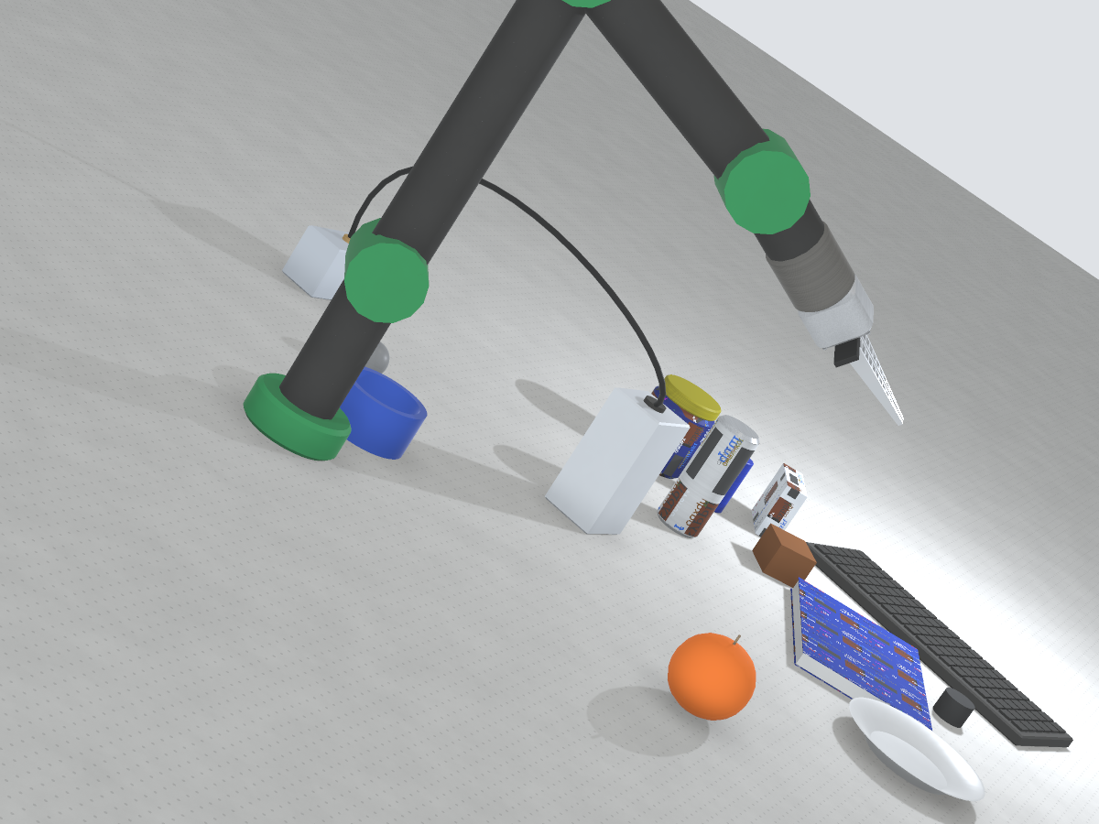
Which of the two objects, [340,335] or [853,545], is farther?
[853,545]

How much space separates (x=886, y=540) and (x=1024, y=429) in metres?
1.251

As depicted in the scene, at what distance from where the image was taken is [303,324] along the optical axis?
8.718 feet

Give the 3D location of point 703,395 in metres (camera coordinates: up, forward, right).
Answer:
(0.020, 2.922, 0.179)

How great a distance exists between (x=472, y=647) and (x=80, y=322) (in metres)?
0.484

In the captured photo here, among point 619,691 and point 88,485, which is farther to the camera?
point 619,691

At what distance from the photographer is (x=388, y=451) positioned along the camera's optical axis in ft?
7.983

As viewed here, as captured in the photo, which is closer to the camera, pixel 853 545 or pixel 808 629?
pixel 808 629

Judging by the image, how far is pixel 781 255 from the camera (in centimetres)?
224.8

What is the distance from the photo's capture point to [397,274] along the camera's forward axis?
7.416 ft

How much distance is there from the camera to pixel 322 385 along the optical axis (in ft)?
7.566

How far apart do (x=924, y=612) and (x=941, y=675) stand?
0.498ft

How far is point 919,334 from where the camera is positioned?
4637 millimetres

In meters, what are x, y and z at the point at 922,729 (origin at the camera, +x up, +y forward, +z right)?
(-0.324, 2.573, 0.381)

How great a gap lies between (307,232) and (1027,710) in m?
0.968

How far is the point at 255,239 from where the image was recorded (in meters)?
2.828

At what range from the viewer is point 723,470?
2721 mm
